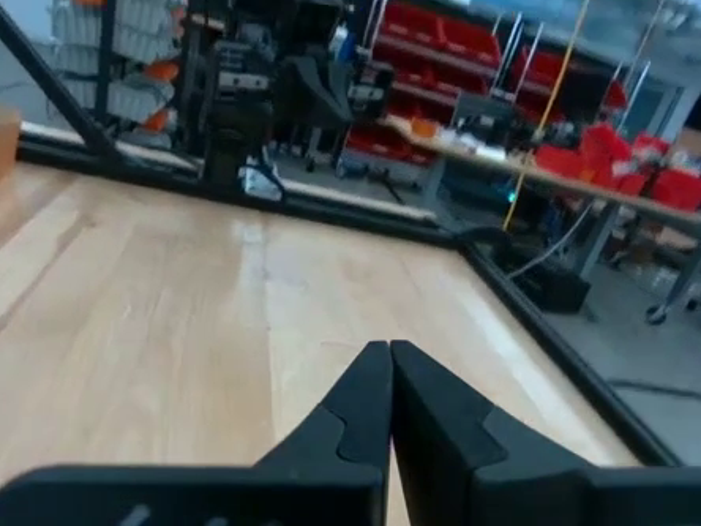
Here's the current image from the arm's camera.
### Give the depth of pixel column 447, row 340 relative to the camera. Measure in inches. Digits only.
19.7

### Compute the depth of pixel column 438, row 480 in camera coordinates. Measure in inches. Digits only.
2.7

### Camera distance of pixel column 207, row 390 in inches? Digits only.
13.3

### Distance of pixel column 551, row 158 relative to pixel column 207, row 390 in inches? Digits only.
103.9

